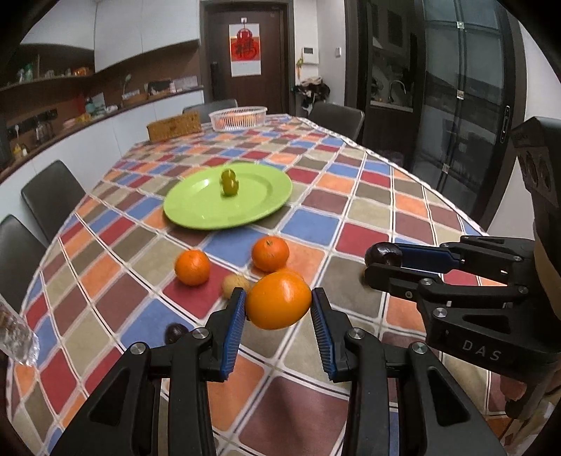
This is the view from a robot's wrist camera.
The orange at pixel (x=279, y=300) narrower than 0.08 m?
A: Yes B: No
A
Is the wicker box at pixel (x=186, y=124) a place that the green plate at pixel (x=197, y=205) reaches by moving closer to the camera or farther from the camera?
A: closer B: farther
B
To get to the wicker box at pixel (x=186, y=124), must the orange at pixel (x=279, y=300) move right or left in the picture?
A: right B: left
B
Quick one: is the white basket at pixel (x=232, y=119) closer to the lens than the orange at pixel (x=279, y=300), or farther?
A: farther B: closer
A
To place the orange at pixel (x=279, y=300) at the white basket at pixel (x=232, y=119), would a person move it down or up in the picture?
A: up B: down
A
